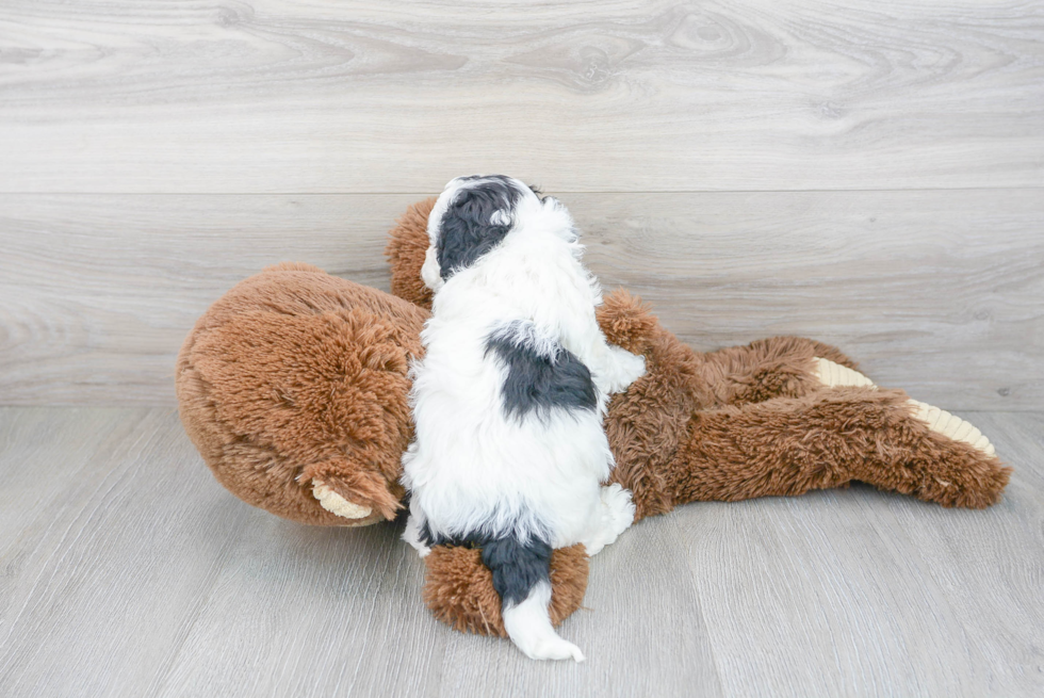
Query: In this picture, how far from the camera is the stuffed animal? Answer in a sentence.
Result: The camera sees the stuffed animal at a depth of 715 mm.
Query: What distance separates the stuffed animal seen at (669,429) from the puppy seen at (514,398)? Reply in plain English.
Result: Straight-line distance, the stuffed animal seen at (669,429) to the puppy seen at (514,398): 154 mm.
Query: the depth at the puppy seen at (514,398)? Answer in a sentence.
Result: The range from the camera to the puppy seen at (514,398) is 612 mm.
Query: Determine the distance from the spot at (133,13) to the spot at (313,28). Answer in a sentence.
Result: Taking depth into account, the spot at (133,13) and the spot at (313,28) are 138 mm apart.
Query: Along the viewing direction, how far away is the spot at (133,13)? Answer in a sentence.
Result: The depth of the spot at (133,13) is 758 mm.
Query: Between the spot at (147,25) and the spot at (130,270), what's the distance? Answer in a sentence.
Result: The actual distance between the spot at (147,25) and the spot at (130,270) is close to 198 mm.
